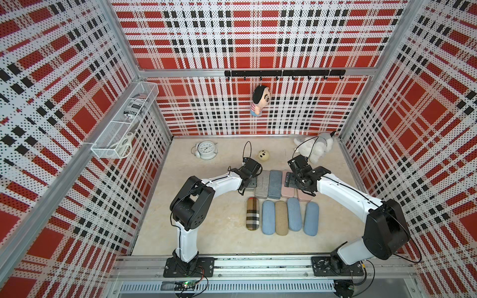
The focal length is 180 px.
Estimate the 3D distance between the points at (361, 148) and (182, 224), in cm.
104.8
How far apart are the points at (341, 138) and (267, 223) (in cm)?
81.4
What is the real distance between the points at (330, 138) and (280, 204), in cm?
51.4
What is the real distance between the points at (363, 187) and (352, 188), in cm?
63.4
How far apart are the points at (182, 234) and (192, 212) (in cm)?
10.5
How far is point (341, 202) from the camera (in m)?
0.540
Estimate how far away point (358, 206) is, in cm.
47.9
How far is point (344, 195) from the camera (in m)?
0.514
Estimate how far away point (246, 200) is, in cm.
93.9
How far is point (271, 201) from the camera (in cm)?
93.0
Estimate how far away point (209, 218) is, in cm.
87.6
